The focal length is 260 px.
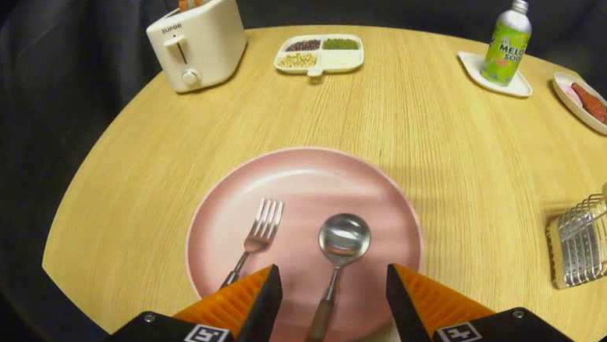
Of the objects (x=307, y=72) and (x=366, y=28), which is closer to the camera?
(x=307, y=72)

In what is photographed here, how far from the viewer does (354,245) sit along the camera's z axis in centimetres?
21.1

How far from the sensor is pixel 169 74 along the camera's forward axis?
14.82 inches

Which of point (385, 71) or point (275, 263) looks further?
point (385, 71)

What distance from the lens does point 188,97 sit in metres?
0.413

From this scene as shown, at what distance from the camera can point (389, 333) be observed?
0.166m

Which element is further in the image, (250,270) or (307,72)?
(307,72)

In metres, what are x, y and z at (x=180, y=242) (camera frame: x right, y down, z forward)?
(-0.136, 0.088, 0.247)

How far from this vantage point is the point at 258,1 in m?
0.612

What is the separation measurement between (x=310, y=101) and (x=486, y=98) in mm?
288

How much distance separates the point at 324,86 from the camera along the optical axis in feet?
1.247

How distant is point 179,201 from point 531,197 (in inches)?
16.56

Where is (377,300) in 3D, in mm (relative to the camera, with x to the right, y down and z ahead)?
(57, 123, 180)

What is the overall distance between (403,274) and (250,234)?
0.149 m

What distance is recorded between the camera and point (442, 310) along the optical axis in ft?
0.272

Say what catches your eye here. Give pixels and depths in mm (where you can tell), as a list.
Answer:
- silver spoon [343,239]: 215 mm
- silver fork [257,237]: 228 mm
- wire cutlery holder [598,233]
- pink plate [304,180]: 263 mm
- cream toaster [197,40]: 328 mm
- green bottle [507,42]: 259 mm

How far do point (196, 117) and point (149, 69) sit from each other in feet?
2.079

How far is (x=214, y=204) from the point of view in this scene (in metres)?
0.241
